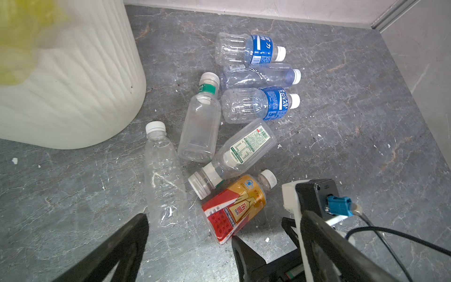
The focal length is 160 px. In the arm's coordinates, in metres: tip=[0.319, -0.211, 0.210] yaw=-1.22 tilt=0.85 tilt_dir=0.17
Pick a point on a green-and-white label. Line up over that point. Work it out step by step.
Green-and-white label: pixel (248, 145)
Where the gripper would land: (203, 209)
Error right in the image ≈ 0.069 m
Error up in the image ≈ 0.092 m
Image right, in the arm's axes = (cos(yaw), sin(yaw)) = (cos(-1.22), sin(-1.22)) = (0.344, -0.939)
Image up, in the arm's axes = (-sin(yaw), cos(yaw)) = (0.939, 0.344)
Move = error right * image right + error up * image up = 0.069 * (0.344, -0.939) + 0.092 * (0.939, 0.344) = (0.110, -0.033) m
New position = tip + move = (0.319, -0.211) + (0.110, -0.033) = (0.429, -0.244) m
Length of the move = sqrt(0.110^2 + (-0.033)^2) = 0.115 m
Lined up to begin with (within 0.02 m)? 0.115 >= 0.02, so no
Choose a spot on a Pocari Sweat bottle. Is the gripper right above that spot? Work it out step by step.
Pocari Sweat bottle: pixel (238, 49)
Where the gripper would land: (203, 209)
Error right in the image ≈ 0.059 m
Error up in the image ≈ 0.285 m
Image right, in the arm's axes = (cos(yaw), sin(yaw)) = (cos(-1.22), sin(-1.22)) = (0.344, -0.939)
Image up, in the arm's axes = (-sin(yaw), cos(yaw)) = (0.939, 0.344)
Move = error right * image right + error up * image up = 0.059 * (0.344, -0.939) + 0.285 * (0.939, 0.344) = (0.288, 0.043) m
New position = tip + move = (0.319, -0.211) + (0.288, 0.043) = (0.607, -0.168) m
Length of the move = sqrt(0.288^2 + 0.043^2) = 0.291 m
Lined up (within 0.02 m)? 0.291 >= 0.02, so no
